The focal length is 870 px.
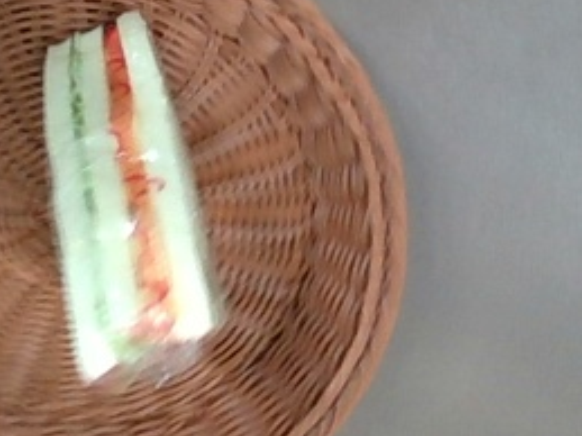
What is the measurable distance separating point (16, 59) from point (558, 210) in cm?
27.2

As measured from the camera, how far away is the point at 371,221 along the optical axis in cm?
37.7

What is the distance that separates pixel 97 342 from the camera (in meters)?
0.31

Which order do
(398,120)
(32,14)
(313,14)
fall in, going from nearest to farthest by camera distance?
(313,14) < (32,14) < (398,120)

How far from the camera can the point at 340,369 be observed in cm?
39.6

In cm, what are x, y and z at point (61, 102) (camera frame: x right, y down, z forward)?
(-9.4, -4.8, 35.4)

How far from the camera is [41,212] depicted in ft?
1.34

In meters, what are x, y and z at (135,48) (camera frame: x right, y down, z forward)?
(-0.064, -0.070, 0.352)

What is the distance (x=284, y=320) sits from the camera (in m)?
0.44

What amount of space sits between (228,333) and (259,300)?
0.02 metres

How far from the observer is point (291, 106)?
0.40 meters

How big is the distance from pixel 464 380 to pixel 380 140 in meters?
0.16

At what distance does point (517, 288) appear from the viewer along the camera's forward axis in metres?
0.45

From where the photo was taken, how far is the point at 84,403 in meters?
0.45

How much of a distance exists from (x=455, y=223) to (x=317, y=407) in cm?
11.4

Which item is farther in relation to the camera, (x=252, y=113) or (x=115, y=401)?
(x=115, y=401)

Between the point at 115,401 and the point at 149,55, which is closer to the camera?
the point at 149,55

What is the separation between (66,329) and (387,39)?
0.21 m

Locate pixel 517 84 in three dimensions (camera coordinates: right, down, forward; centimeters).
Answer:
(10.9, -6.5, 41.9)

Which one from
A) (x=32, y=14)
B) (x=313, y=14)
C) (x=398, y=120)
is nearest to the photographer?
(x=313, y=14)

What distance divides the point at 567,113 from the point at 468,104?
0.161 feet

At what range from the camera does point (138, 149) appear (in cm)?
33.1

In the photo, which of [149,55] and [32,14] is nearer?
[149,55]
